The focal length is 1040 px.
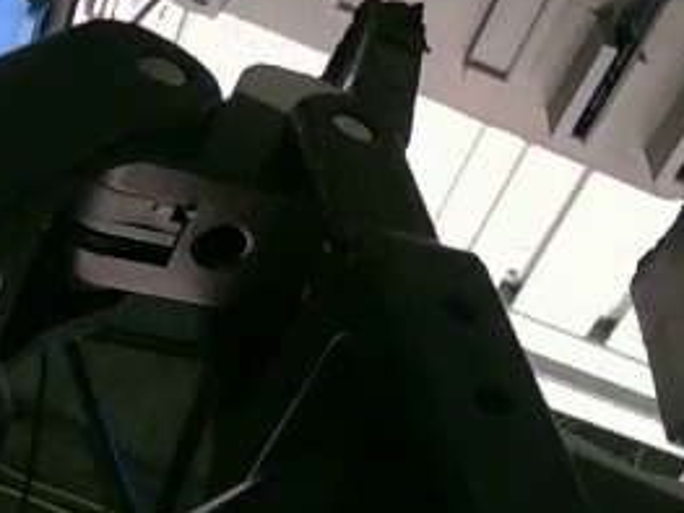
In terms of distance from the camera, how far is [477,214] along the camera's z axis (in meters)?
0.36

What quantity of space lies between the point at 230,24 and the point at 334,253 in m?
0.25

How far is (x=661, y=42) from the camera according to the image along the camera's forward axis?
30.4cm

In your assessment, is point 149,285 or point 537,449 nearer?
point 537,449

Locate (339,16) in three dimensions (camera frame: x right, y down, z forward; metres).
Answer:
(0.000, -0.070, 0.303)

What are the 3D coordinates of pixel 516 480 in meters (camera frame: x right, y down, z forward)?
(0.012, 0.016, 0.073)

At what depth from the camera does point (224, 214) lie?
0.336 ft

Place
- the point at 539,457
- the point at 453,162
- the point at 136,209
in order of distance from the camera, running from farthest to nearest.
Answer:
the point at 453,162 → the point at 136,209 → the point at 539,457

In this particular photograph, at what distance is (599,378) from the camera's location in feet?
1.28

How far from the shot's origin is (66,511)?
1.58m

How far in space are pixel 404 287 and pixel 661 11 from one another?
21.4 centimetres

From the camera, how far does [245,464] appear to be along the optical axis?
0.317ft

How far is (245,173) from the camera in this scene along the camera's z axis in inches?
4.04

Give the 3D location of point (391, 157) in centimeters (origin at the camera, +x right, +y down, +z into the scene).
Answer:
(0.5, -1.0, 10.9)

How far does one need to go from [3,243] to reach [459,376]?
37mm

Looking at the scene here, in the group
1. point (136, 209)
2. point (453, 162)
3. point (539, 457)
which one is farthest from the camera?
point (453, 162)

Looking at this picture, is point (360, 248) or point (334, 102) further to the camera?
point (334, 102)

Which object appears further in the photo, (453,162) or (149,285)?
(453,162)

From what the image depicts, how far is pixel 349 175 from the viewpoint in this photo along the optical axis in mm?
103

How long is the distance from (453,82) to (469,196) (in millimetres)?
48

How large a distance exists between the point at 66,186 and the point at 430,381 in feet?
0.11

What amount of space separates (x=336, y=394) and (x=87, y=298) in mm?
29

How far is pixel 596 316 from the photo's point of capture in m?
0.37
